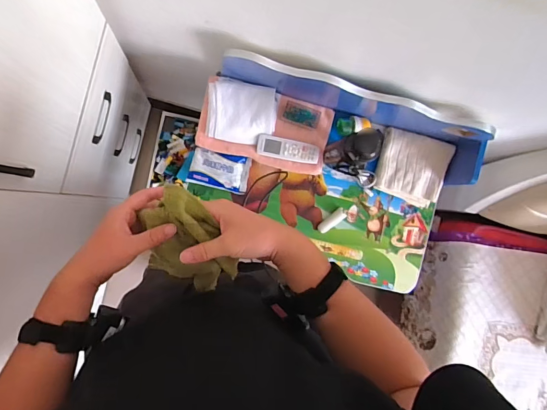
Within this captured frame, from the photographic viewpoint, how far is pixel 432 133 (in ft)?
3.138

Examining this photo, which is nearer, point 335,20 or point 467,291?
point 335,20

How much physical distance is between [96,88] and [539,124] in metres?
0.980

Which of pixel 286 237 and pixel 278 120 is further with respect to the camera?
pixel 278 120

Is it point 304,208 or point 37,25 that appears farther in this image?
point 304,208

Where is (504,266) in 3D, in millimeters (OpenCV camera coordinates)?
(745, 200, 1240)

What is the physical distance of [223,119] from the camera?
90.5 centimetres

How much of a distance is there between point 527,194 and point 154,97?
4.023 ft

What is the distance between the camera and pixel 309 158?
0.948 meters

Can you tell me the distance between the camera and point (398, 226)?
1.037 metres

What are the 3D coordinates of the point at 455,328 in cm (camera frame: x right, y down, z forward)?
(56.3, 38.2, 118.5)

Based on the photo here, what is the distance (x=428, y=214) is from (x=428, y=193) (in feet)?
0.193

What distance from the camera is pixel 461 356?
45.51 inches

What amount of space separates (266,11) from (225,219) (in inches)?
17.34

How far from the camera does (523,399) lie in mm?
1252

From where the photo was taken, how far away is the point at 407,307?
1371 millimetres

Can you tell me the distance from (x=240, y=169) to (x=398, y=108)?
1.377ft

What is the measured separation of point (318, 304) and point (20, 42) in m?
0.514

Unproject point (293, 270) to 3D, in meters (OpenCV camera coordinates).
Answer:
(0.024, 0.080, 0.461)

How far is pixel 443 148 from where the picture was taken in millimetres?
1003

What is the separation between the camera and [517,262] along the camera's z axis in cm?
122.2

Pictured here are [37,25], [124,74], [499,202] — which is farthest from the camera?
[499,202]

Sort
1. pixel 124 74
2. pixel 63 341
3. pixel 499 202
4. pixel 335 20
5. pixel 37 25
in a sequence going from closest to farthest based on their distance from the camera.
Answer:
1. pixel 63 341
2. pixel 37 25
3. pixel 335 20
4. pixel 124 74
5. pixel 499 202
